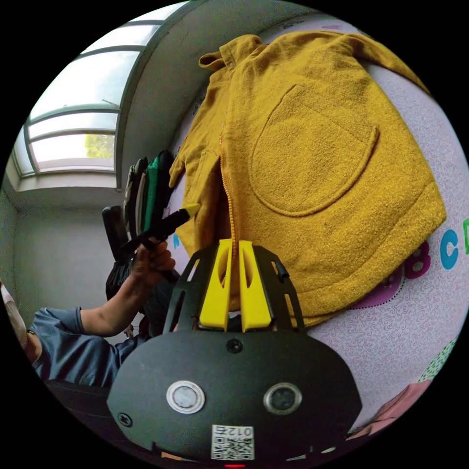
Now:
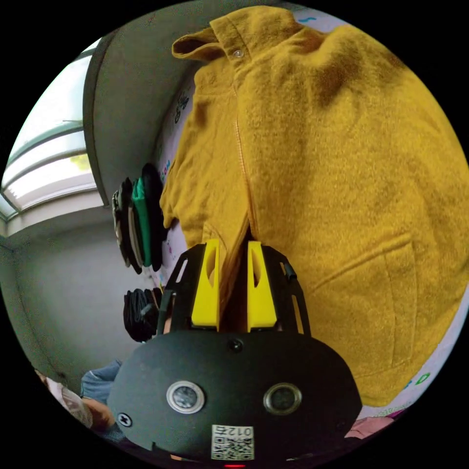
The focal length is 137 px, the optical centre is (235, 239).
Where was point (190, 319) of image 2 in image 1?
on the gripper
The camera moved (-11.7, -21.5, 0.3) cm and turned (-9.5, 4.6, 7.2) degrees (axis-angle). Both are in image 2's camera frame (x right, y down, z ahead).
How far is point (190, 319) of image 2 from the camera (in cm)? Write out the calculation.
Match in image 1: it moves with the camera, so can't triangulate
Estimated depth ≈ 5.9 cm
